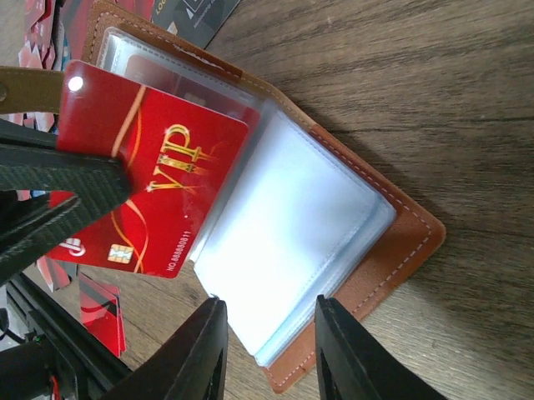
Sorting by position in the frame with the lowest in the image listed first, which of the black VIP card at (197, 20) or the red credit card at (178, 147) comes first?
the red credit card
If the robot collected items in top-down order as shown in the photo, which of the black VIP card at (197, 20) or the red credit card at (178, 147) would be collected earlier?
the black VIP card
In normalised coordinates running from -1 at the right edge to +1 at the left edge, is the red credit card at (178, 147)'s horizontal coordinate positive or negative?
positive
